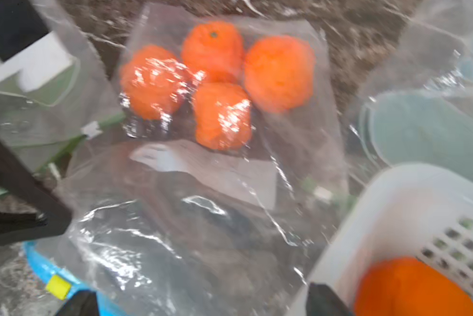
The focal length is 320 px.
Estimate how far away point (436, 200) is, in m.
0.194
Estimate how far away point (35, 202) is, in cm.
20.4
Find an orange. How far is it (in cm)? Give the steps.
Location: (281, 57)
Opposite edges: (244, 74), (313, 74)
Apparent size = 313 - 244 = 69 px
True size ≈ 6.7 cm
Distance from the camera = focal length · true size / apparent size = 320 · 6.7 / 69 = 31.1 cm
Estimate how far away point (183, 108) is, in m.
0.350
